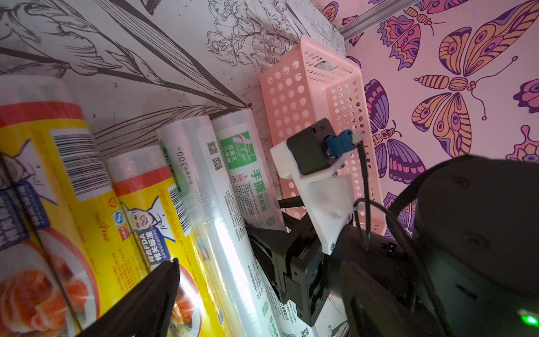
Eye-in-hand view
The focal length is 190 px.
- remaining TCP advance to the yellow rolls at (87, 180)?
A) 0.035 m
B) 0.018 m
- A
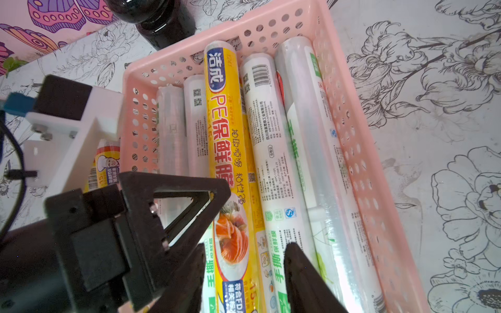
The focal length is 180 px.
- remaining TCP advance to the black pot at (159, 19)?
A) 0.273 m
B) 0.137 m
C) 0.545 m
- A
